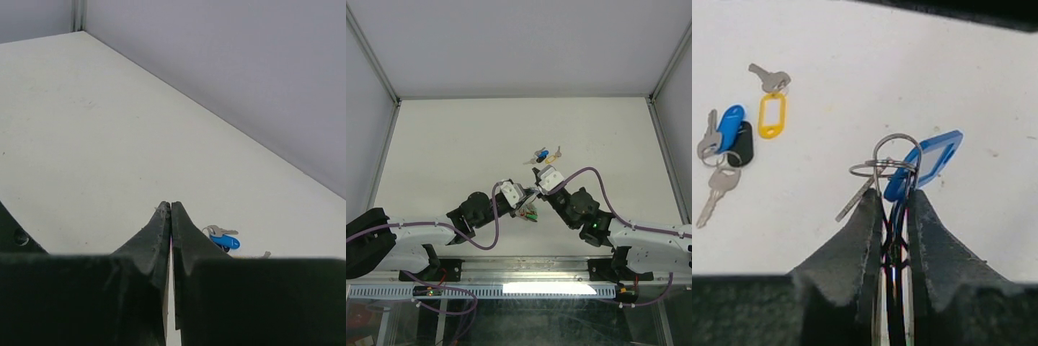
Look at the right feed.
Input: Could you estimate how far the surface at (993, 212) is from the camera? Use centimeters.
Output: 29.5
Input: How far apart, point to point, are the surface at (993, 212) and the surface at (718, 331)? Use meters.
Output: 0.279
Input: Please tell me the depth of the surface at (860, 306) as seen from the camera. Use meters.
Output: 0.076
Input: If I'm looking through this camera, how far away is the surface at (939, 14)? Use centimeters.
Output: 9.7
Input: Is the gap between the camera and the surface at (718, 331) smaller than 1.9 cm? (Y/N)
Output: N.
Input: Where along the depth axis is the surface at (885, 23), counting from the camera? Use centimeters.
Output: 42.4
